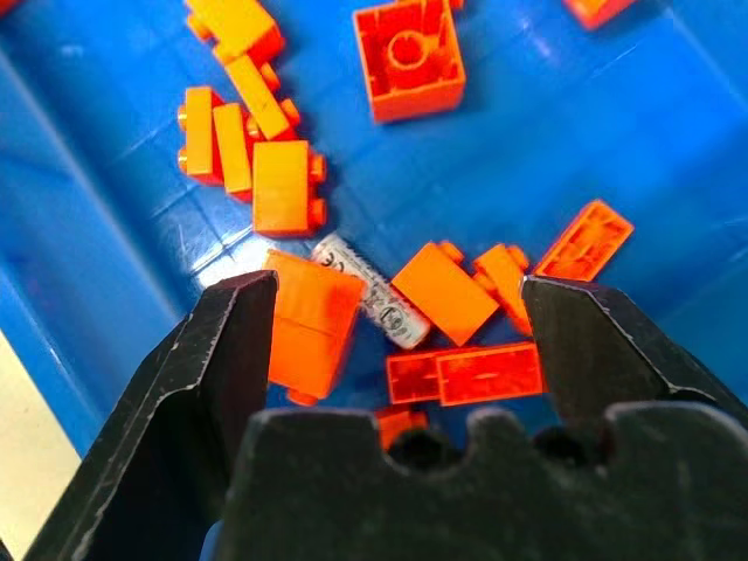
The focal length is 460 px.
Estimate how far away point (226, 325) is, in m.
0.07
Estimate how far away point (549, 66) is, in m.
0.16
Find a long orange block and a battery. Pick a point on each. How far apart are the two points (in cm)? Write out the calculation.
Long orange block: at (289, 172), depth: about 14.6 cm
Battery: at (406, 327), depth: about 14.1 cm
Difference in the image plane: about 6.1 cm
Depth difference = 14.6 - 14.1 = 0.5 cm
Total distance = sqrt(difference in the image plane^2 + depth difference^2) = sqrt(6.1^2 + 0.5^2) = 6.1 cm
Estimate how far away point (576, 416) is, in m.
0.08
